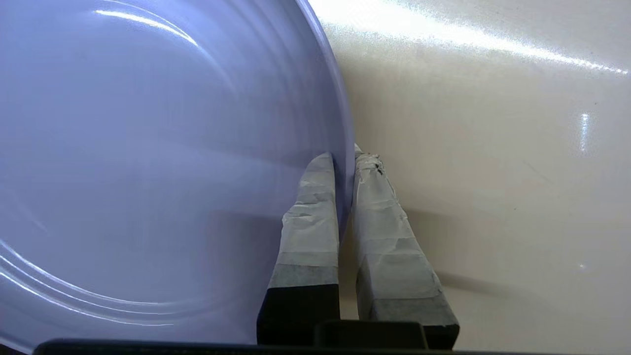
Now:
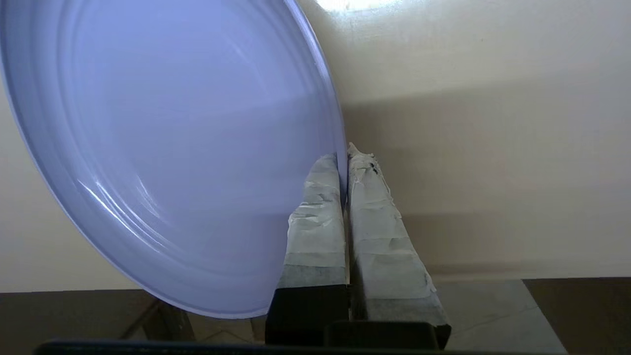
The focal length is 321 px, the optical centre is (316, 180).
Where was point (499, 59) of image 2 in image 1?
[521, 235]
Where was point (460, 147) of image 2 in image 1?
[447, 302]
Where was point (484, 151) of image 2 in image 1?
[468, 312]
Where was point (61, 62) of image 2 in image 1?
out of view
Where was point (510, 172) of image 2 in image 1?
[483, 337]
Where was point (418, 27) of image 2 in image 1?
[459, 175]
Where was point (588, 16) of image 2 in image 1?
[612, 227]
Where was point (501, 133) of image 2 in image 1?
[491, 302]
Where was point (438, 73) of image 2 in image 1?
[459, 227]
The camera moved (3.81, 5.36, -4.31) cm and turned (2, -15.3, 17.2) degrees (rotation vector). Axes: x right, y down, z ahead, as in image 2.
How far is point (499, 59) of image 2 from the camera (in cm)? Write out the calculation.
In image 1: (521, 235)
Lens distortion: small
With the camera's turn undone = (521, 235) rotated by (-2, 15.3, -17.2) degrees = (683, 167)
Shift in x = 683 - 499 = 184 px
Pixels from centre = 683 - 316 = 367 px
Depth = (focal length × move right - pixels from centre × move ahead) / shift = (321 × 3.81 - 367 × (-4.31)) / 184 = (1223.01 - (-1581.77)) / 184 = 2804.78 / 184 = 15.2 cm
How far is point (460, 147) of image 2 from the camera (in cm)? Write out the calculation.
In image 1: (447, 302)
Lens distortion: small
With the camera's turn undone = (447, 302) rotated by (-2, 15.3, -17.2) degrees = (605, 271)
Shift in x = 605 - 460 = 145 px
Pixels from centre = 605 - 316 = 289 px
Depth = (focal length × move right - pixels from centre × move ahead) / shift = (321 × 3.81 - 289 × (-4.31)) / 145 = (1223.01 - (-1245.59)) / 145 = 2468.6 / 145 = 17.0 cm
